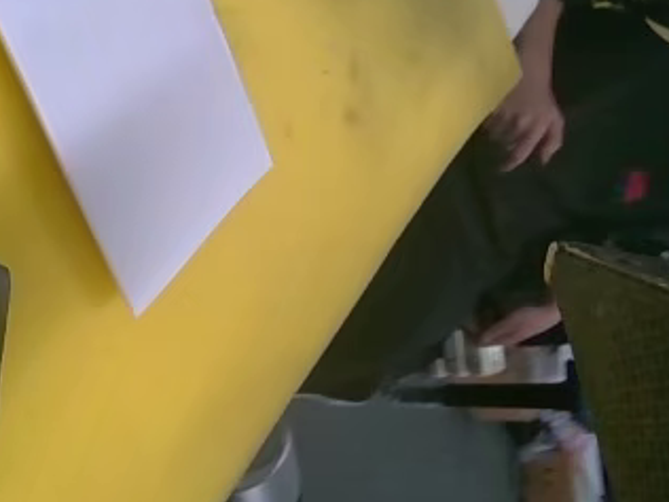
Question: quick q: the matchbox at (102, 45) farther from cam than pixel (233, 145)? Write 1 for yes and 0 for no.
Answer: 0

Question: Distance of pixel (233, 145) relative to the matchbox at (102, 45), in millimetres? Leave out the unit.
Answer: 50

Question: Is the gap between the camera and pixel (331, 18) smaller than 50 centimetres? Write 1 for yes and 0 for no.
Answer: 1

